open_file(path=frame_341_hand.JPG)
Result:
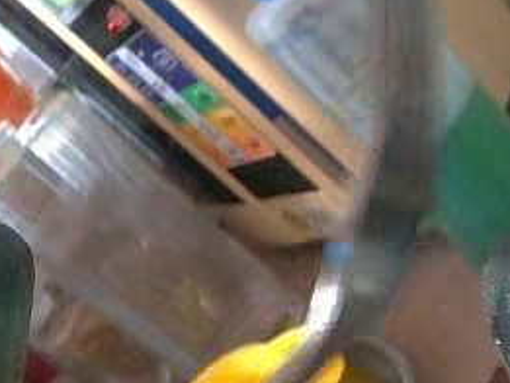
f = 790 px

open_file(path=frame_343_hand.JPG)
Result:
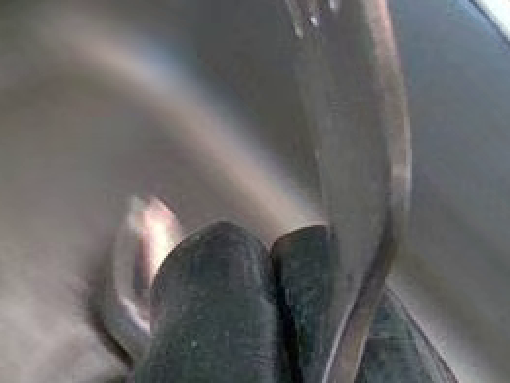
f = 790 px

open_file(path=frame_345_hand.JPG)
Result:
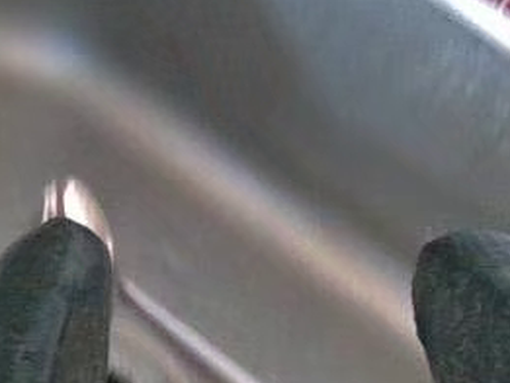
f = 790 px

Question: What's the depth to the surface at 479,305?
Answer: The surface at 479,305 has a depth from the camera of 8.3 centimetres.

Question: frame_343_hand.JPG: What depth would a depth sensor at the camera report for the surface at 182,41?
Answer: Along the camera's viewing axis, the surface at 182,41 is 37.5 centimetres out.

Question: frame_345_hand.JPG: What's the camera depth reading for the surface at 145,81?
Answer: Along the camera's viewing axis, the surface at 145,81 is 37.7 centimetres out.

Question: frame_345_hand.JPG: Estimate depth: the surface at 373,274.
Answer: From where the picture was taken, the surface at 373,274 is about 37.5 centimetres away.

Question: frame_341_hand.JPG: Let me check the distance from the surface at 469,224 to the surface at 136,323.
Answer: The distance of the surface at 469,224 from the surface at 136,323 is about 19.2 centimetres.

